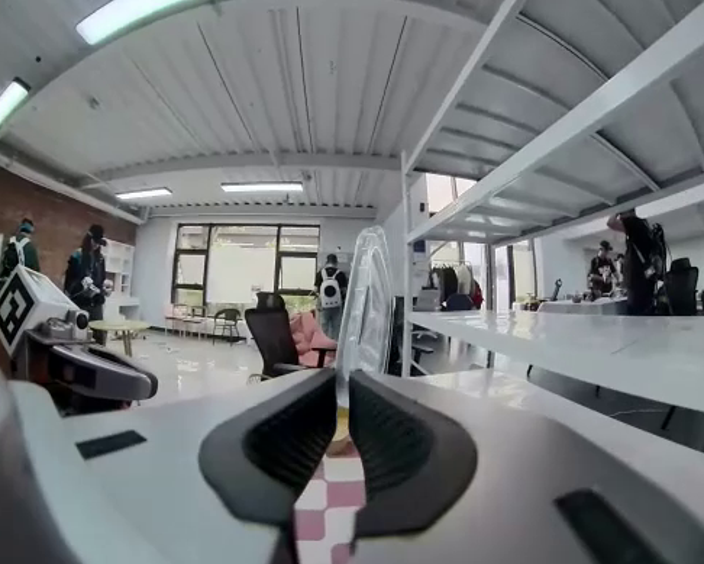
Question: What's the distance to the point at (344, 209) from the camera position in feet? Roughly is fine. Leave out the unit.
Answer: 14

Question: Find the distance between the point at (344, 209) and the point at (212, 77). (Unit: feet) Roughly is fine. Leave out the unit.
Answer: 11

Question: In this image, is the point at (494, 225) over 6.5 ft away from the camera?
Answer: no

Question: When you look at this photo, can you tell me which of the two, the point at (212, 77) or the point at (371, 168), is positioned farther away from the camera that took it?
Answer: point at (371, 168)

Question: Is the distance from the camera to the point at (287, 166) greater than the distance to the point at (171, 109)?
Answer: yes

Question: Where along the depth axis is the point at (241, 373), counting from the camera in feet? Roughly is fine. Leave out the unit.
Answer: 9

Question: What's the length of the vector from the point at (171, 109) to the point at (371, 168) in feet? Roughly is fine. Leave out the unit.
Answer: 8

Question: distance from the point at (494, 225) to the point at (241, 373) in feet? Roughly is fine. Leave out the unit.
Answer: 10

